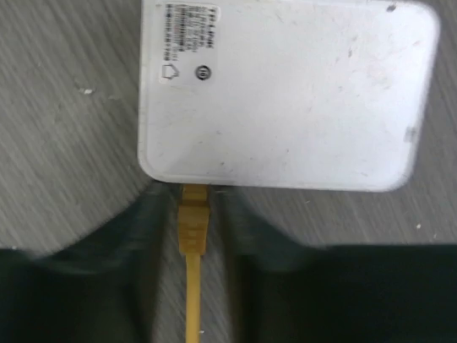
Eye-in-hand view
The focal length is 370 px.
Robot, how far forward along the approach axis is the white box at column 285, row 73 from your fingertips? 1.9 cm
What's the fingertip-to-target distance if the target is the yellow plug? 0.8 cm
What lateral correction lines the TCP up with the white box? right: 3.4 cm
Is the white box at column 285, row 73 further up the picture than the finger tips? yes
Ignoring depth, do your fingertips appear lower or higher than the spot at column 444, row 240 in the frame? higher
